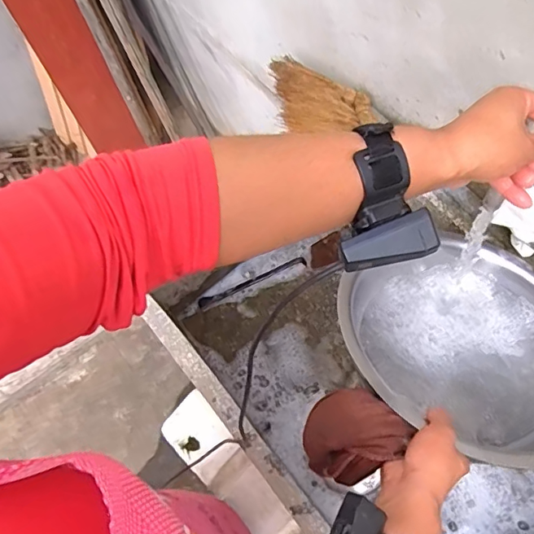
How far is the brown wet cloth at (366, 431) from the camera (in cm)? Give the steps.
Edges: (327, 394), (401, 457)
Actual size: about 9.8 cm
Apparent size = sqrt((401 - 327)^2 + (457 - 394)^2) = 97 px
Focal length: about 510 px
Depth = focal length * actual size / apparent size = 510 * 9.8 / 97 = 51.5 cm
